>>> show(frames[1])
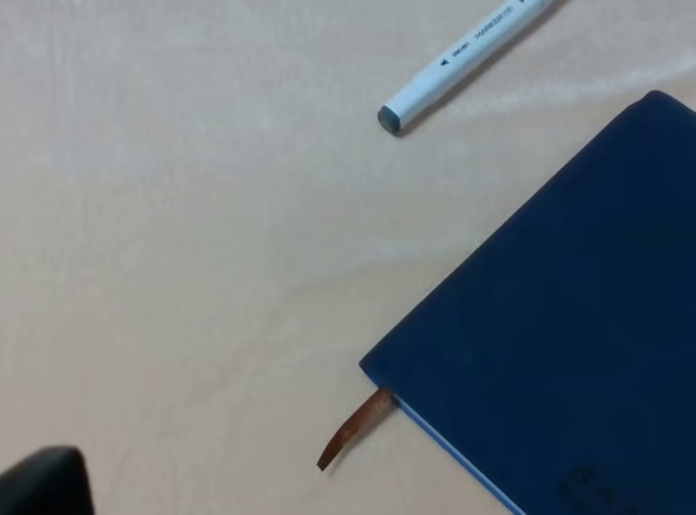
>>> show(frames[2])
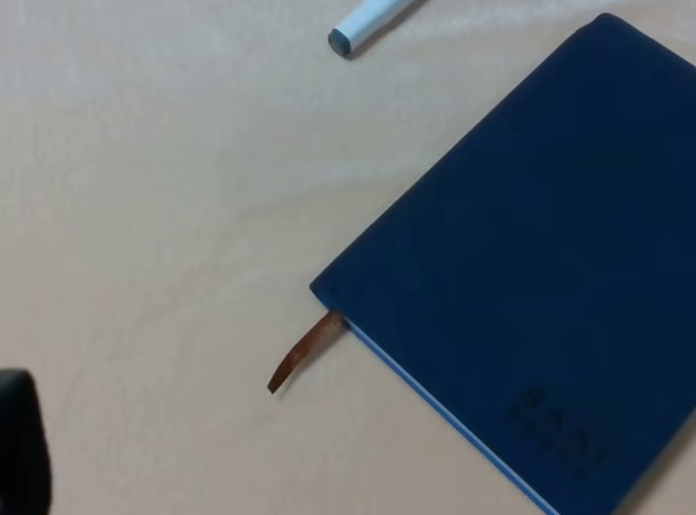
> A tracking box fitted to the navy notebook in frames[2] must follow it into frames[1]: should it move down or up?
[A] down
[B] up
[A] down
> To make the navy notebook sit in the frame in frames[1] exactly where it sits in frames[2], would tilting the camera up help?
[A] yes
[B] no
[B] no
